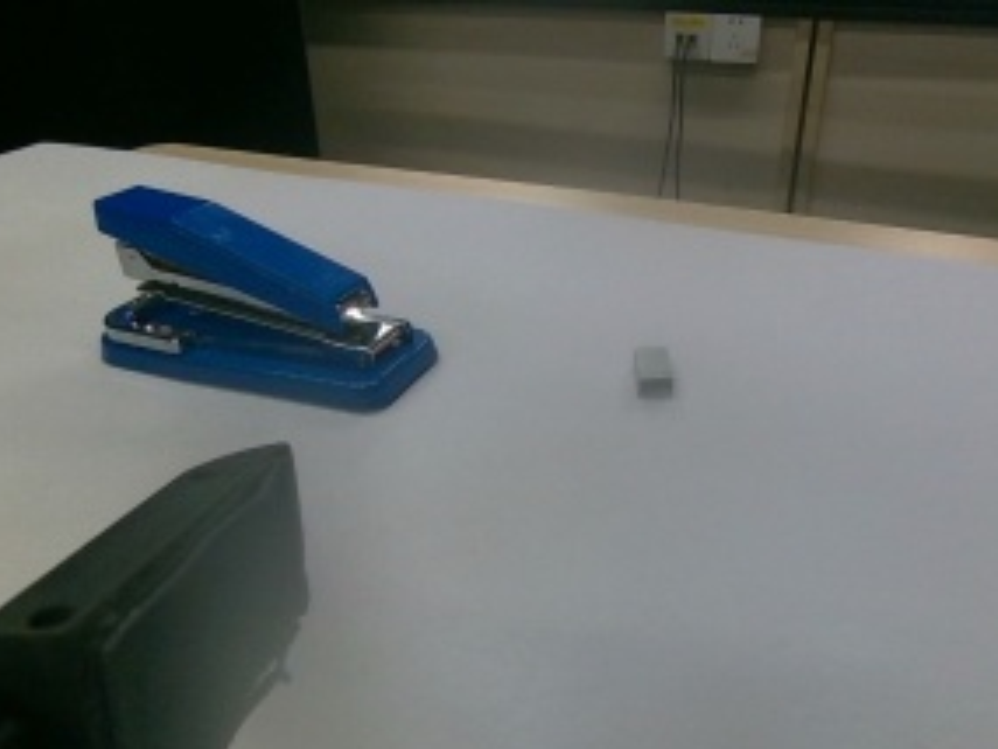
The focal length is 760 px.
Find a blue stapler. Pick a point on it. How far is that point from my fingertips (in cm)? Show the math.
Where the fingertips would meet: at (654, 463), depth ≈ 11.2 cm
Blue stapler: at (253, 320), depth ≈ 28.7 cm
Ahead = object depth − fingertip depth = 28.7 − 11.2 = 17.5 cm
Right of the fingertips ≈ -13.7 cm
Down from the fingertips ≈ -4.4 cm
Distance = √(ahead² + right² + down²) = √(17.5² + (-13.7)² + (-4.4)²) = 22.7 cm
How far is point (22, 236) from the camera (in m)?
0.424
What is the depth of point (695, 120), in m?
1.433
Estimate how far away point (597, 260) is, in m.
0.388
